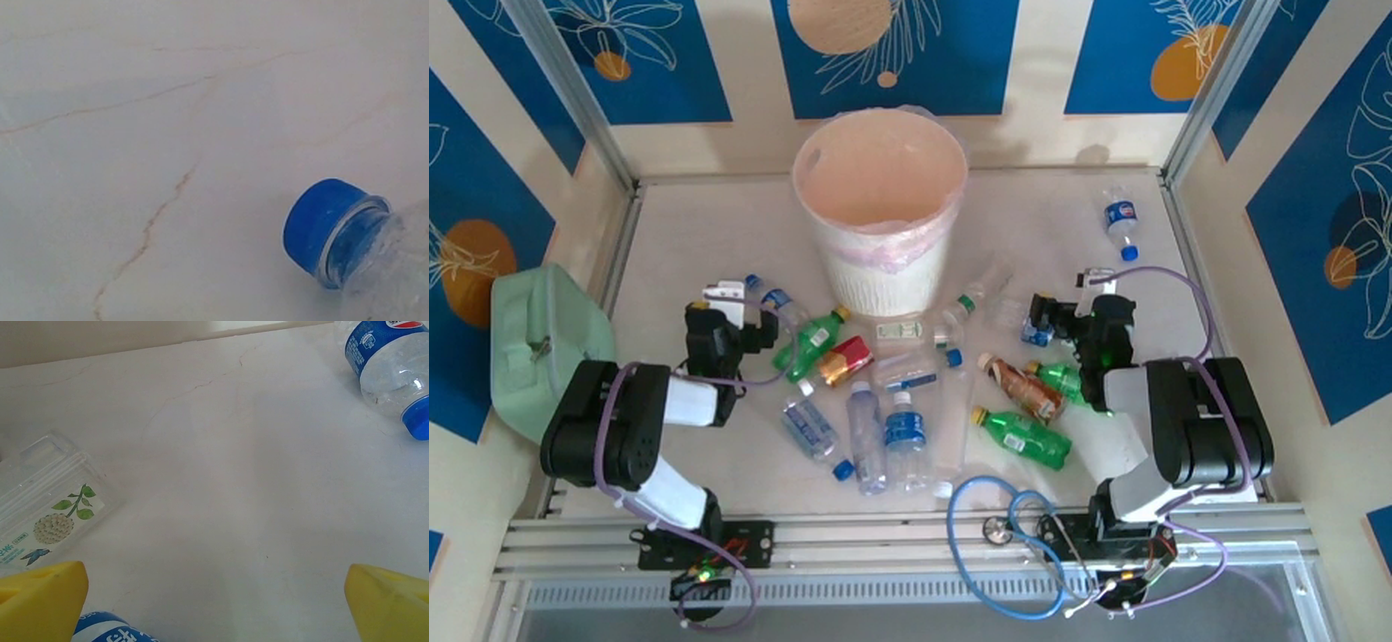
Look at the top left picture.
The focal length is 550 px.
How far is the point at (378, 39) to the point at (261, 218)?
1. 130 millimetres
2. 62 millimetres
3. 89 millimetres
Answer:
1. 130 millimetres
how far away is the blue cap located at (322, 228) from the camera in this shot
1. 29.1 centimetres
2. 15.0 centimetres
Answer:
2. 15.0 centimetres
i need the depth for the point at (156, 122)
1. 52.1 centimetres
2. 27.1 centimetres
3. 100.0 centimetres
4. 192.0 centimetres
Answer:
2. 27.1 centimetres
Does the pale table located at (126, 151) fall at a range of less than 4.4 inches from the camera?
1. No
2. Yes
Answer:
1. No
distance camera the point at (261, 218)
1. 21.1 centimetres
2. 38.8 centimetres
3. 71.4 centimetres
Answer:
1. 21.1 centimetres
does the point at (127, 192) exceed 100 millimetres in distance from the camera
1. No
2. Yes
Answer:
2. Yes
